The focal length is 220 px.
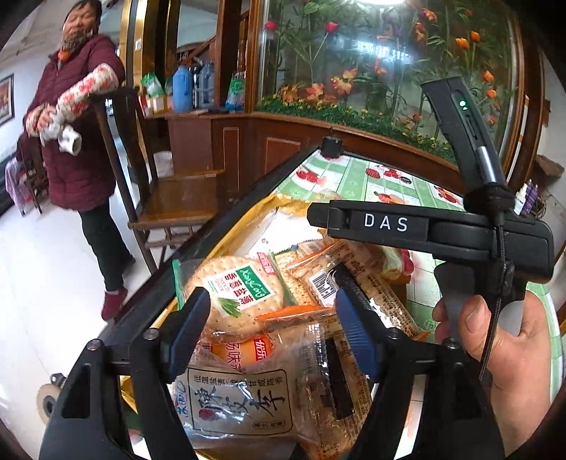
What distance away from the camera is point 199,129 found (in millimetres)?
1256

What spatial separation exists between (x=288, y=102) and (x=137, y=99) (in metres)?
0.872

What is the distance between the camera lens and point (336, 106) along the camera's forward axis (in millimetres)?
1092

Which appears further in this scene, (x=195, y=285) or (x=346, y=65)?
(x=346, y=65)

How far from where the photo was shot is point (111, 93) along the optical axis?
0.441 m

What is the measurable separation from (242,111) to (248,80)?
220 mm

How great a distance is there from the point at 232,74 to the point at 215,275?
1.494 m

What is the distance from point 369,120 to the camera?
3.523 ft

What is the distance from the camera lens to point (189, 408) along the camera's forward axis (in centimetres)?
7.4

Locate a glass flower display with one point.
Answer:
[389, 63]

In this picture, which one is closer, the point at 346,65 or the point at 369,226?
the point at 369,226

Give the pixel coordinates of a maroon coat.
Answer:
(91, 168)

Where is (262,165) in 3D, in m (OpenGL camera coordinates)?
(-0.065, 0.451, -1.429)

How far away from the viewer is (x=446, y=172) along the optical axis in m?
0.963

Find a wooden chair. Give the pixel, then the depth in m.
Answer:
[169, 191], 0.911 m

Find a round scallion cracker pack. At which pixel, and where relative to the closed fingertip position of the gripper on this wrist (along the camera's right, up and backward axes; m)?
[237,293], offset (-0.025, -0.009, -0.021)

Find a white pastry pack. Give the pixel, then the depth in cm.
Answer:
(244,403), 7.6 cm

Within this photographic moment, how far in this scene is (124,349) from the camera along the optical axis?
6.4 cm

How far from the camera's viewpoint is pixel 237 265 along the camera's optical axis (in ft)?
0.569

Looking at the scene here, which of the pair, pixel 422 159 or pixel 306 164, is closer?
pixel 306 164

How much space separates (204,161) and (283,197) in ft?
4.188

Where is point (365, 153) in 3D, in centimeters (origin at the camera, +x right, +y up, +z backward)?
(54.6, 46.1, -113.4)
